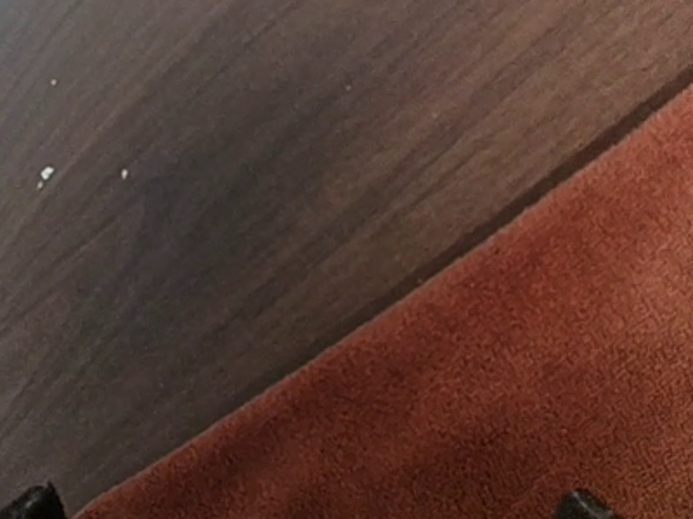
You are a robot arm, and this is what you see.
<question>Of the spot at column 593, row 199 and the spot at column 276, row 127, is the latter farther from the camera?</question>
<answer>Yes.</answer>
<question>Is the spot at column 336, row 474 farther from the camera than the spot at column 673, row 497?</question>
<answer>Yes.</answer>
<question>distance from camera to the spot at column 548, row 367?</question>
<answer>Maybe 12.3 cm.</answer>
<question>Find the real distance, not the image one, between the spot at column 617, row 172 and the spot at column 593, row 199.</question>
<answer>Just about 0.9 cm.</answer>
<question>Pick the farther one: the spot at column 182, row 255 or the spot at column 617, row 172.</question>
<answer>My answer is the spot at column 182, row 255.</answer>
